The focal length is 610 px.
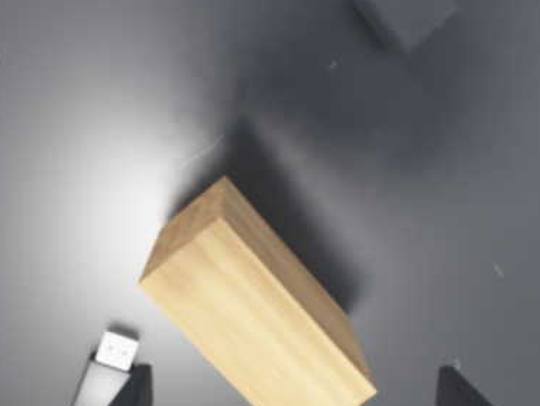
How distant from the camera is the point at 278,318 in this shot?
17.3cm

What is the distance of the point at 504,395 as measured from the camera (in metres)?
0.239

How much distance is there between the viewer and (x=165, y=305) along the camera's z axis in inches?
6.69

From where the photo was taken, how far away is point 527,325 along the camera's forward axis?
23.1 cm

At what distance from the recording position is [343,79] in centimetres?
20.3

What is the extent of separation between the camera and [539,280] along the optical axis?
0.741 ft

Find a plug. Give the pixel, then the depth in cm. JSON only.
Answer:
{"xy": [99, 384], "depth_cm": 22.1}

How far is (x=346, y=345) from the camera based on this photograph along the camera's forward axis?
0.622 ft

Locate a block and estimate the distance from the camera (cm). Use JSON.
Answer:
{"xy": [256, 313], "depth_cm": 17.2}

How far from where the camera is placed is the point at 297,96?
20.4 centimetres
